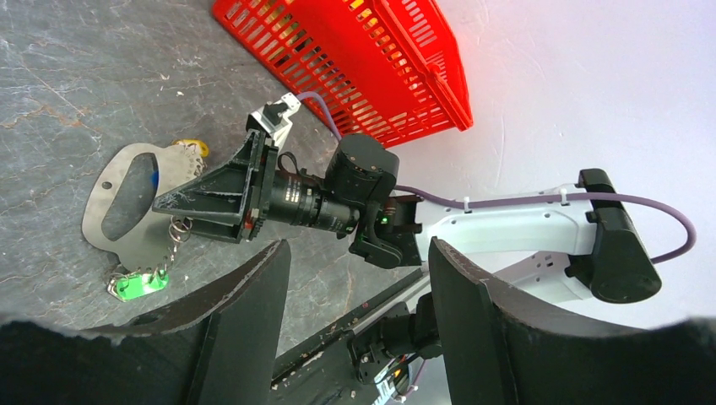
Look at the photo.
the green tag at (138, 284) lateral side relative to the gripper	left
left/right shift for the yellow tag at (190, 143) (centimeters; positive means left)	20.9
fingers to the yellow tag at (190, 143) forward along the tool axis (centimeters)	25.9
